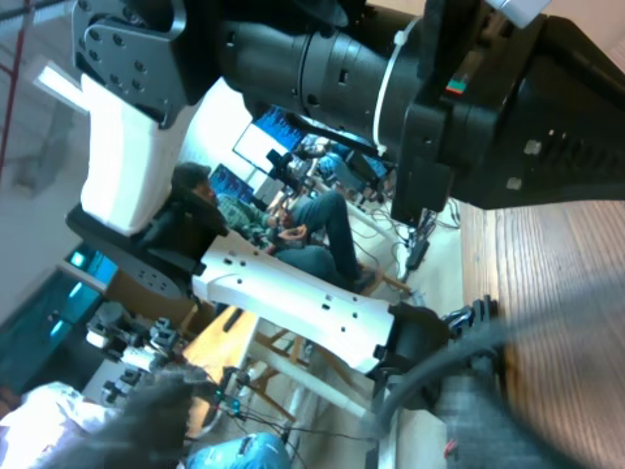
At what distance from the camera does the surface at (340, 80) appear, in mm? 176
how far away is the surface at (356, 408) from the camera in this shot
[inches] 92.9
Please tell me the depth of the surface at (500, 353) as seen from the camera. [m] 0.514
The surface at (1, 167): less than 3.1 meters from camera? no
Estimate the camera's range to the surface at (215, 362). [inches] 77.1
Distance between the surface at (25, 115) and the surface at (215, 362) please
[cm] 404.2
